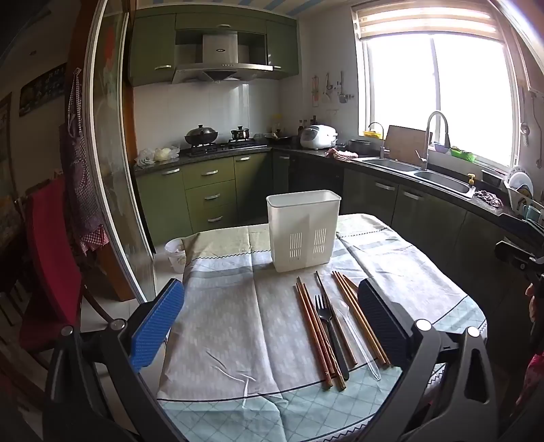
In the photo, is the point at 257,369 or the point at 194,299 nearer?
the point at 257,369

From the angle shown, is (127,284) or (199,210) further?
(199,210)

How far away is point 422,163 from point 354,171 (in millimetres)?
501

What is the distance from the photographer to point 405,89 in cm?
116.6

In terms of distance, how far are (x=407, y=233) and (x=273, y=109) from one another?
6.845 ft

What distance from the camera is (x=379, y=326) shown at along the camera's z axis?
0.08 meters

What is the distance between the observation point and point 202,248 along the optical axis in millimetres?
532

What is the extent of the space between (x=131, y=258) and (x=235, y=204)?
119.0 cm

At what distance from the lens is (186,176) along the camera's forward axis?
1.61 meters

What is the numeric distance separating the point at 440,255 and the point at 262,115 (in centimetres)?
227.5

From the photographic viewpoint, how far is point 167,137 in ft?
6.01

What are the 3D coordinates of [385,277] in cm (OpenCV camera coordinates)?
(25.2, 12.0, 39.9)

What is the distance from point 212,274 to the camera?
0.44 metres

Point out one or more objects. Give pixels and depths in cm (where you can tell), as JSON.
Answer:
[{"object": "white slotted utensil holder", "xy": [303, 230], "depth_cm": 40.4}, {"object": "white bin", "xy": [177, 255], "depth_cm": 141.5}, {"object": "black fork", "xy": [328, 326], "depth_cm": 30.6}, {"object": "cloth-covered table", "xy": [221, 323], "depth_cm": 32.4}, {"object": "sink", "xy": [439, 179], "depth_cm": 98.7}, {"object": "clear plastic spoon", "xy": [357, 338]}]

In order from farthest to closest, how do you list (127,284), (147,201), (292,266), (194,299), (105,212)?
(147,201) → (127,284) → (105,212) → (292,266) → (194,299)

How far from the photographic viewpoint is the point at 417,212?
0.86 m

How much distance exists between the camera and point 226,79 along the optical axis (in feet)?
6.06

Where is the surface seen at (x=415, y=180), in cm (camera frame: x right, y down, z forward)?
(72.1, -21.3, 84.3)
